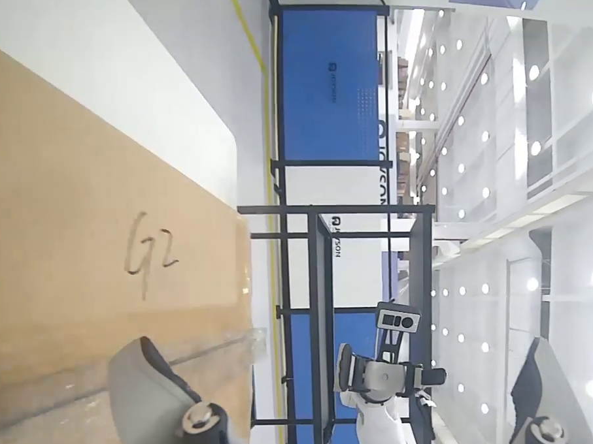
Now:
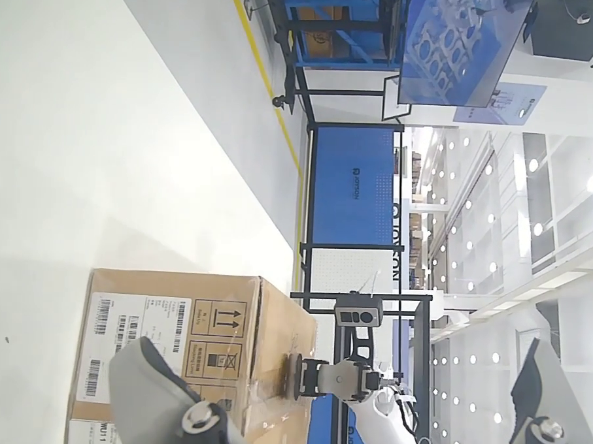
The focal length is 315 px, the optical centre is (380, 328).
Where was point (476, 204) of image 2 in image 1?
[470, 120]
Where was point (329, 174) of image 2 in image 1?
[296, 73]
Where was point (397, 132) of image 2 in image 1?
[381, 18]
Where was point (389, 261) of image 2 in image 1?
[375, 181]
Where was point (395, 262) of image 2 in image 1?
[382, 182]
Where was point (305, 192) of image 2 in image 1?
[268, 96]
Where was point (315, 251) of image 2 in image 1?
[289, 170]
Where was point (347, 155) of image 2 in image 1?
[316, 48]
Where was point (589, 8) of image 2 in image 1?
out of view
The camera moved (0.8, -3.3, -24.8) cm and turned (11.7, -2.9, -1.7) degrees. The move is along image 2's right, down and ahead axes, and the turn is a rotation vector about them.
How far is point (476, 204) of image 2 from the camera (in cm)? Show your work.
In image 1: (470, 120)
Lens distortion: too large to triangulate
Estimated depth ~ 557.4 cm
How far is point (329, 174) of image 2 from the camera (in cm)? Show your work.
In image 1: (296, 73)
Lens distortion: too large to triangulate
Estimated depth ~ 358.3 cm
